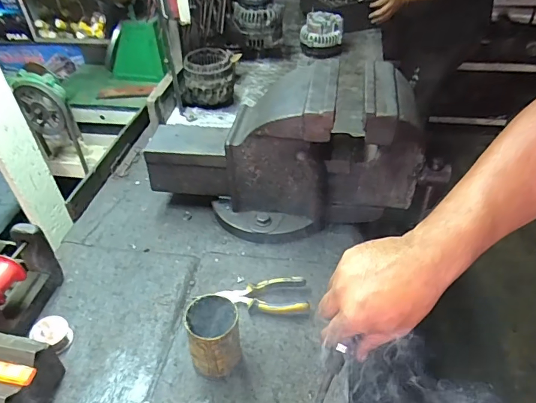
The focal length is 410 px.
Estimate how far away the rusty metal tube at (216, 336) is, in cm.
60.2
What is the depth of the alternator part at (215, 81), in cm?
113.6
